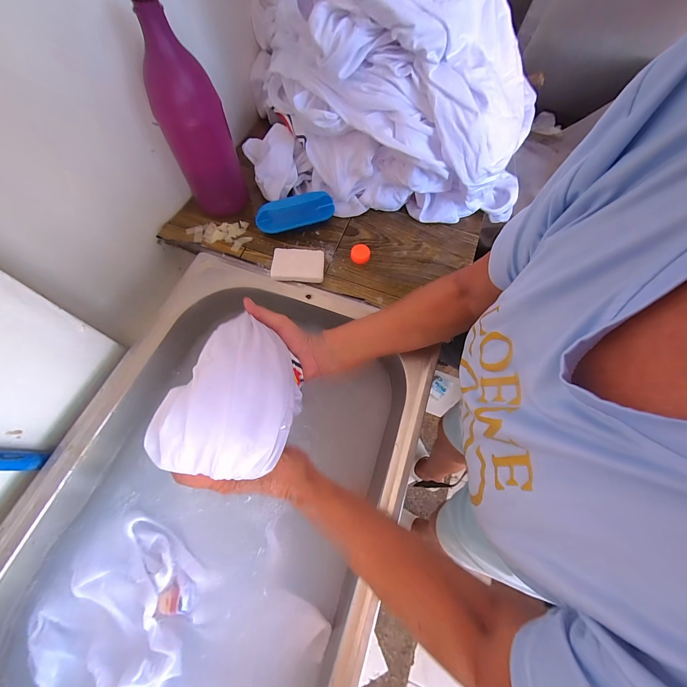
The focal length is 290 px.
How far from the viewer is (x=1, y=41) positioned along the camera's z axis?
342 millimetres

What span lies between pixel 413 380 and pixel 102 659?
0.46m

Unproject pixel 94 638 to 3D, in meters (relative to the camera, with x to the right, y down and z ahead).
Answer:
(-0.273, 0.324, 0.322)

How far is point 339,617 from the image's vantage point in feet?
1.05

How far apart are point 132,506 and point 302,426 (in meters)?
0.23

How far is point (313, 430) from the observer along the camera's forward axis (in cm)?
42.4

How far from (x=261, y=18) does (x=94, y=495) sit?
0.79m

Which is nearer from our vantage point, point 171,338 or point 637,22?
point 171,338

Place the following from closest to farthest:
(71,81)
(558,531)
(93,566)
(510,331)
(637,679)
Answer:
(637,679) < (558,531) < (510,331) < (93,566) < (71,81)

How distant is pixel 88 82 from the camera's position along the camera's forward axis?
0.40m

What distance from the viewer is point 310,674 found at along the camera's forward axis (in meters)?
0.31

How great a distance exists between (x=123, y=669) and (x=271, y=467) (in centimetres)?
27.4

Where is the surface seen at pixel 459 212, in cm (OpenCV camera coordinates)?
(20.7, -23.4, 52.1)

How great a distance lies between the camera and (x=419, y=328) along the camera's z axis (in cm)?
37.8

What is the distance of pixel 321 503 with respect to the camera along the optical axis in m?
0.28

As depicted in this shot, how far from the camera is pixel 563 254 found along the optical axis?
7.09 inches

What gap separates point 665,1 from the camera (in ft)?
2.19

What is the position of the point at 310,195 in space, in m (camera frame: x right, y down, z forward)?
(-0.052, -0.233, 0.463)

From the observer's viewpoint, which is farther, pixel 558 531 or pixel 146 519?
pixel 146 519

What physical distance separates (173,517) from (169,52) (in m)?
0.54

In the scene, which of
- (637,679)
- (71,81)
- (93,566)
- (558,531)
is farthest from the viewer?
(71,81)

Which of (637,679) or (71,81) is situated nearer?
(637,679)

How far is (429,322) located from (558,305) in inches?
7.75
